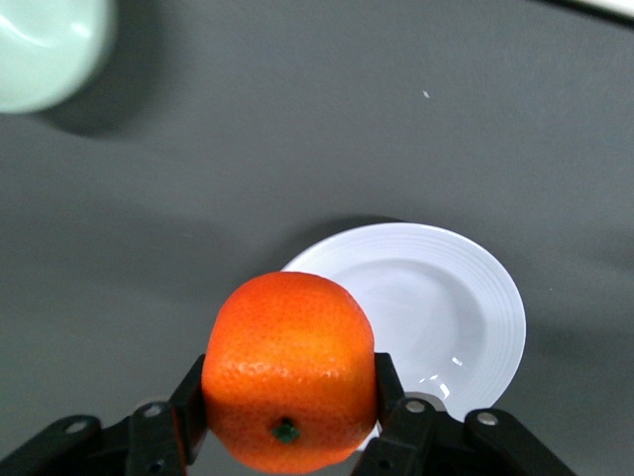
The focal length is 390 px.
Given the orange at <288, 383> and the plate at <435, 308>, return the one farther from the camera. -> The plate.
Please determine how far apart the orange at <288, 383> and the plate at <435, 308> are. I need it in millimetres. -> 229mm.
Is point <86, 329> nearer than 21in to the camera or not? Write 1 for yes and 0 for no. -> 1
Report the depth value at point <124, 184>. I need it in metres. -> 0.295m.
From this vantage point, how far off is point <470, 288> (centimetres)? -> 29.9cm.
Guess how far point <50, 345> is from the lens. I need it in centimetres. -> 34.6cm.
